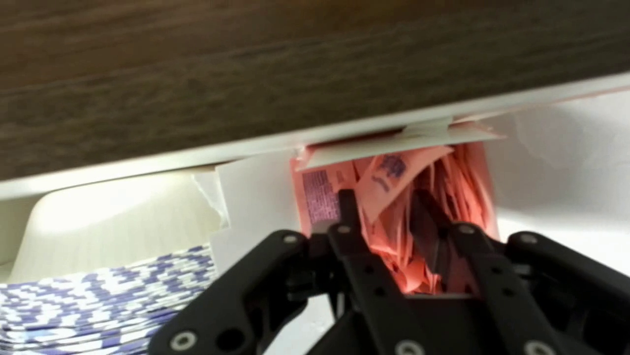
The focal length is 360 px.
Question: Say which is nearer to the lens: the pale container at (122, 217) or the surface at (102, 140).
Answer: It looks like the surface at (102, 140) is nearer.

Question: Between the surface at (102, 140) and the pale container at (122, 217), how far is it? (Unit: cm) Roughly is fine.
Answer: My estimate is 8 centimetres.

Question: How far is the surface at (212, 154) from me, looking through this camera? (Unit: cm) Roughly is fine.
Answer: The camera is 10 centimetres from the surface at (212, 154).

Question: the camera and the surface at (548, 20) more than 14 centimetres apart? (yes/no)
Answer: No.

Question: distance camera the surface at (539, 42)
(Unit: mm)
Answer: Roughly 81 millimetres.

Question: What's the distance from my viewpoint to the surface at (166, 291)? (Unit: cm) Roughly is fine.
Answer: It's roughly 13 centimetres from the lens.

